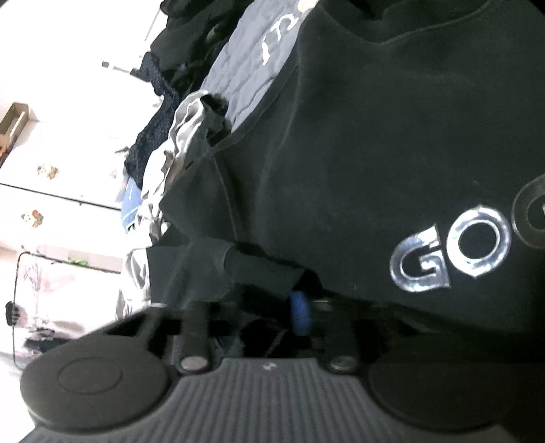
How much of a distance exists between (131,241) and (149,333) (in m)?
0.542

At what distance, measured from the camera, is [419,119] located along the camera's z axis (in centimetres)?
10.4

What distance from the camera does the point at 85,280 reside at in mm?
1786

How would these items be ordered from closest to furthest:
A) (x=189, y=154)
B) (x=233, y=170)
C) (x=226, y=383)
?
1. (x=226, y=383)
2. (x=233, y=170)
3. (x=189, y=154)

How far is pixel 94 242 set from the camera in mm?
1624

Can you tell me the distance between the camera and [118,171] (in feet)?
3.340

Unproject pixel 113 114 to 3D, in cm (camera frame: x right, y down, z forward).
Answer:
(-140.1, -95.6, 179.6)

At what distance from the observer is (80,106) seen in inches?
63.10

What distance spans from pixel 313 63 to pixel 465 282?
0.178 meters

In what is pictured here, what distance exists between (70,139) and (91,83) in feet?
1.992

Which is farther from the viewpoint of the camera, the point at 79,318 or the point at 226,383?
the point at 79,318

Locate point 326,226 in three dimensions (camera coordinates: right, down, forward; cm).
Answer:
(3.1, 0.3, 14.6)

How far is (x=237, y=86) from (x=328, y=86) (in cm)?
22.0

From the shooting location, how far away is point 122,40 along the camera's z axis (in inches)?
47.24

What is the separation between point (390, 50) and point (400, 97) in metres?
0.040

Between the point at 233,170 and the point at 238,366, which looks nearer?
the point at 238,366

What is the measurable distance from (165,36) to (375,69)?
0.626 metres

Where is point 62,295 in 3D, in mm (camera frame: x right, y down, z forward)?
(-1838, 633, 1602)

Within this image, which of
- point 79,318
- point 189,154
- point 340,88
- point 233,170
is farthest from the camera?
point 79,318

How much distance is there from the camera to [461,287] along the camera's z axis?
0.078 metres

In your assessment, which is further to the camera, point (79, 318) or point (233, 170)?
point (79, 318)

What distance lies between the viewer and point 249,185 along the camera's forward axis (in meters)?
0.222

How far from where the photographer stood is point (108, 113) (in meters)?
1.778
